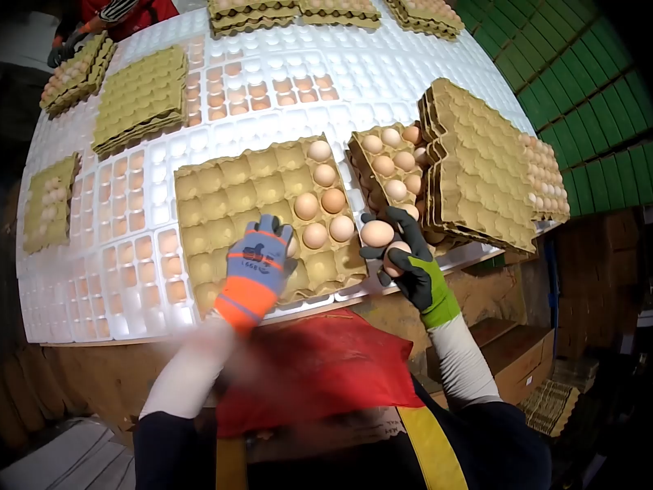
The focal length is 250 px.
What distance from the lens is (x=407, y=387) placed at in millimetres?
224

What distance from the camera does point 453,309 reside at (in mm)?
333

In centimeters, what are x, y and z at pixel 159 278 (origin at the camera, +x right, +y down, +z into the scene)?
(-36.4, 7.5, 45.8)

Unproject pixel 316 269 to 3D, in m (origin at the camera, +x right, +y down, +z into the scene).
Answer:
(-0.017, 0.042, 0.425)

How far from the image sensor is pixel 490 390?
277 mm

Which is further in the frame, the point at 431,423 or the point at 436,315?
the point at 436,315

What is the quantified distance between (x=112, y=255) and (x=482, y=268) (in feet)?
6.39

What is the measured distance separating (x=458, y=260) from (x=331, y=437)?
554mm

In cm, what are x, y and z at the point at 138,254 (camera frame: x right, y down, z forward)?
(-44.4, 2.3, 47.3)

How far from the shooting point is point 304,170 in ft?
1.38

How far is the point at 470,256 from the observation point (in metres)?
0.59

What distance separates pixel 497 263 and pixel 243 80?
4.603 feet

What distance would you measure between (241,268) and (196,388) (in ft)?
0.56

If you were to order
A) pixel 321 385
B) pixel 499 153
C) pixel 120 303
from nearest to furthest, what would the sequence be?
pixel 321 385
pixel 499 153
pixel 120 303

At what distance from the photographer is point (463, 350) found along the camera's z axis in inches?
12.16

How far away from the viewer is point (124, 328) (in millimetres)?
422

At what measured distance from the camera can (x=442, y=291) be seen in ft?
1.09

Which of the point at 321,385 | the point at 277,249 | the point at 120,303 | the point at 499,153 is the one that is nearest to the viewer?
the point at 321,385

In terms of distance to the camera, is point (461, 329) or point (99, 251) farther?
point (99, 251)

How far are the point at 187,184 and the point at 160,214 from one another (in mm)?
154

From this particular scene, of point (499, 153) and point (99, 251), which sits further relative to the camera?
point (99, 251)

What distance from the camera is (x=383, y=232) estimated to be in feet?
1.19

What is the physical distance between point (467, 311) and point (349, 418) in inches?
63.85
